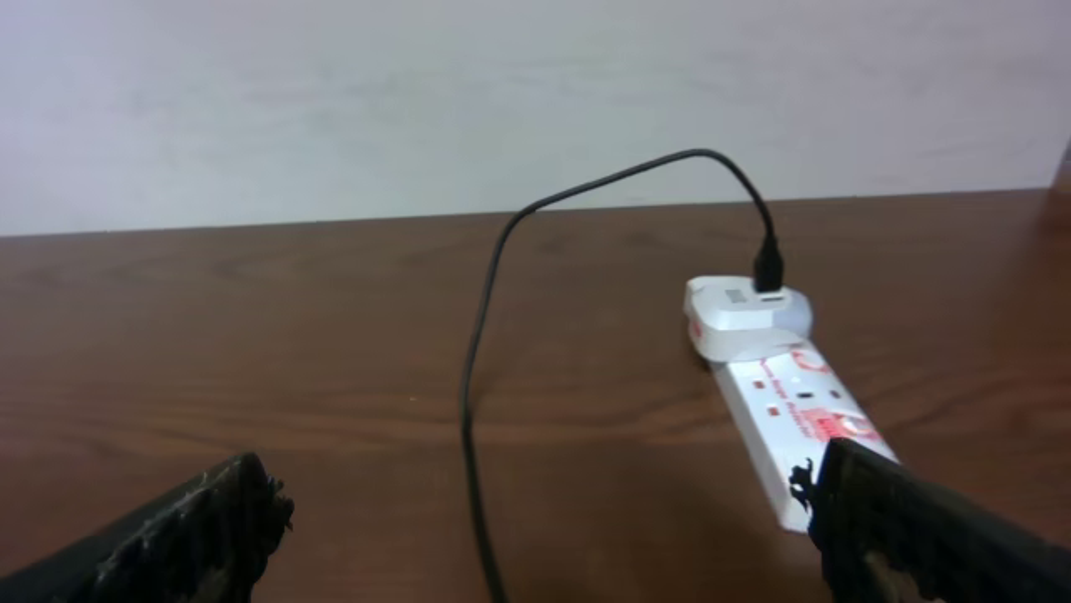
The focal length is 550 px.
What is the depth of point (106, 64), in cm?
54.1
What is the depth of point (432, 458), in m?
0.32
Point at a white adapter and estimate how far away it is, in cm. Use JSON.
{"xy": [745, 324], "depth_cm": 32.3}
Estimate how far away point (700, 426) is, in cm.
32.5
